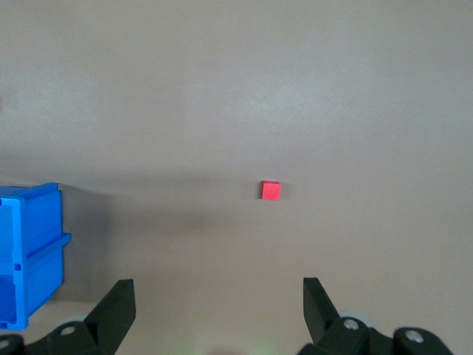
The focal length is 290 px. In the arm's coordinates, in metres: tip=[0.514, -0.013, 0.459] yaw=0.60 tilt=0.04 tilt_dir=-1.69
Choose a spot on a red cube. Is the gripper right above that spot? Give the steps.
Red cube: at (270, 188)
Going straight down, the gripper lands at: (236, 175)
Gap right in the image ≈ 0.070 m
Gap up in the image ≈ -0.024 m
Image right, in the arm's axes = (cos(yaw), sin(yaw)) = (cos(0.60), sin(0.60)) = (0.825, 0.565)
Image up, in the arm's axes = (-sin(yaw), cos(yaw)) = (-0.565, 0.825)
Move = gap right × image right + gap up × image up = 0.070 × (0.825, 0.565) + (-0.024) × (-0.565, 0.825) = (0.071, 0.020) m
Target = tip + move = (0.514, -0.013) + (0.071, 0.020) = (0.585, 0.007) m
Length of the move = √(0.071² + 0.020²) = 0.074 m
Lined up (within 0.02 m)? 0.074 ≥ 0.02, so no
